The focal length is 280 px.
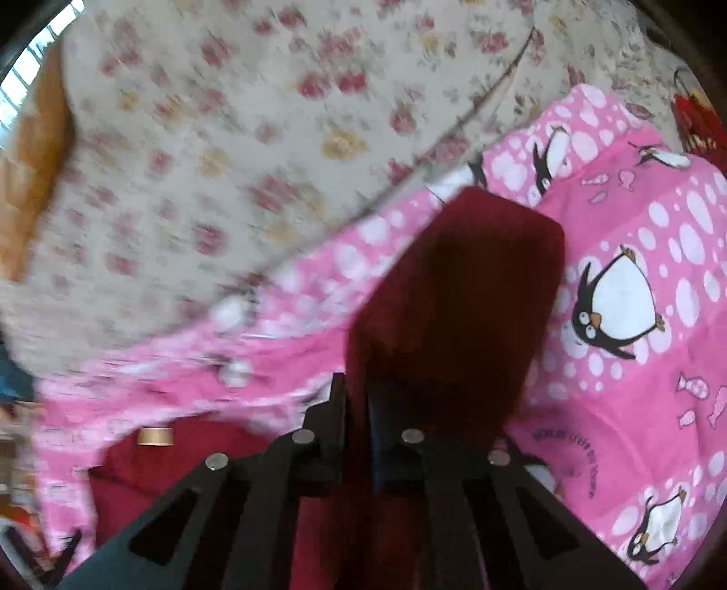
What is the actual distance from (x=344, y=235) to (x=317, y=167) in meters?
0.049

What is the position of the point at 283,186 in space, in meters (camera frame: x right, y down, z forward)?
(-0.045, -0.081, 0.167)

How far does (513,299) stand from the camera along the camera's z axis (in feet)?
0.388

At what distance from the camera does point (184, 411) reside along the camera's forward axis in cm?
22.6

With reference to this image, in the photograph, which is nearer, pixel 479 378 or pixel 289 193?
pixel 479 378

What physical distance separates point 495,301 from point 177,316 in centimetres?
23.4

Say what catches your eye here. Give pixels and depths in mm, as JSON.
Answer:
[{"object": "label", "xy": [154, 436], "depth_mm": 219}, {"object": "red garment", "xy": [459, 290], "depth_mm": 128}]

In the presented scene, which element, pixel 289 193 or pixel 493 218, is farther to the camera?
pixel 289 193

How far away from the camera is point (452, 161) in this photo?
5.62 inches

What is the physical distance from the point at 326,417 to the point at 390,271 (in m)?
0.088

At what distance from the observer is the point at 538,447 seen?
0.098 m

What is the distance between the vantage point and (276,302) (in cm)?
18.1

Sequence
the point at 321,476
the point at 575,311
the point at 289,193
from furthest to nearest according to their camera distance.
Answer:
the point at 289,193, the point at 575,311, the point at 321,476

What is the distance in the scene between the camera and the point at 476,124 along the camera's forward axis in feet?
0.428

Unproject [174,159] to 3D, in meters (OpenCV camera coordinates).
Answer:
(-0.151, -0.129, 0.177)

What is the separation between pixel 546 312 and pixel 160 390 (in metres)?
0.351

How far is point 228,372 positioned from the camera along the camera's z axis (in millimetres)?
216

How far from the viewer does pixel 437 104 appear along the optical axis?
132 mm
